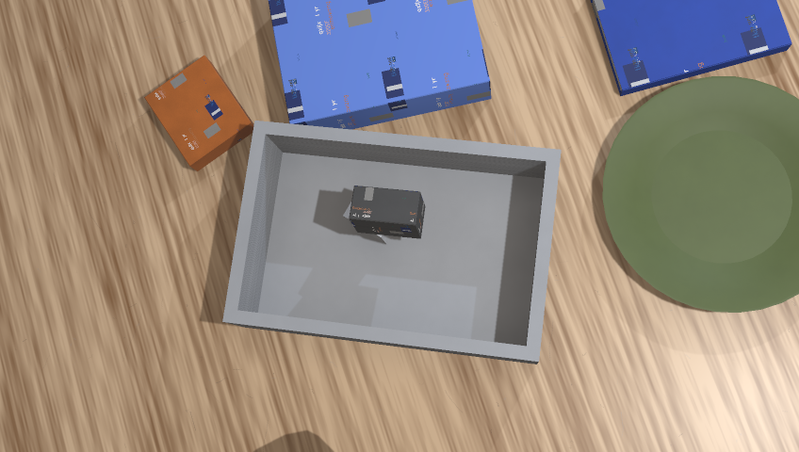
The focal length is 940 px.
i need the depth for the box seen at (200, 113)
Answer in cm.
99 cm
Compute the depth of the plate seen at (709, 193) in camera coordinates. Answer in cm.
93 cm
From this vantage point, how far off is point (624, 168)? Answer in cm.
94 cm
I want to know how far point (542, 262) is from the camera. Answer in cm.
87 cm
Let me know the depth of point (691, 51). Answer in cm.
95 cm
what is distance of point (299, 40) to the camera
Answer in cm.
96 cm
